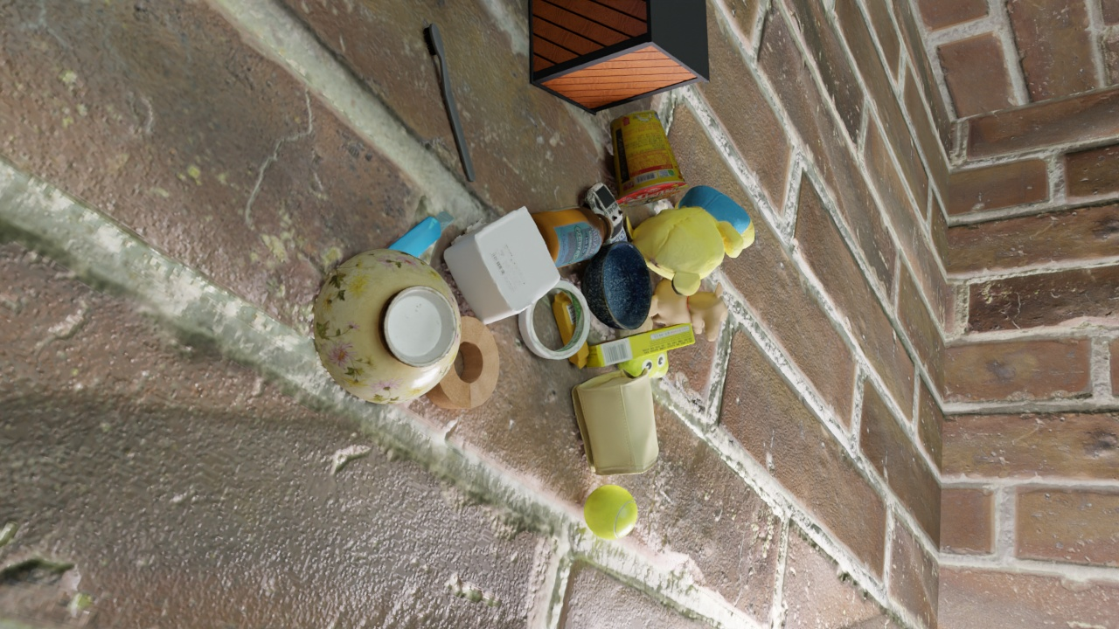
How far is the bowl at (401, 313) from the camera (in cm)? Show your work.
Edges: (387, 248), (387, 404)
Real span ≈ 13.9 cm
Apparent span = 404 − 248 = 156 px
Focal length ≈ 800 px
Distance from the camera = focal length × real span ÷ apparent span = 800 × 13.9 ÷ 156 = 71.3 cm
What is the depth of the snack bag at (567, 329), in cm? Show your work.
Edges: (561, 290), (583, 368)
Real span ≈ 9.9 cm
Apparent span = √((583 − 561)² + (368 − 290)²) = 81 px
Distance from the camera = focal length × real span ÷ apparent span = 800 × 9.9 ÷ 81 = 97.8 cm
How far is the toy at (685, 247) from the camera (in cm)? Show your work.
Edges: (652, 271), (734, 201)
Real span ≈ 15.4 cm
Apparent span = √((734 − 652)² + (271 − 201)²) = 108 px
Distance from the camera = focal length × real span ÷ apparent span = 800 × 15.4 ÷ 108 = 114.1 cm
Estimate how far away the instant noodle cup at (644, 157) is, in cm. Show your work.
Edges: (631, 113), (654, 201)
Real span ≈ 12.5 cm
Apparent span = √((654 − 631)² + (201 − 113)²) = 91 px
Distance from the camera = focal length × real span ÷ apparent span = 800 × 12.5 ÷ 91 = 109.9 cm
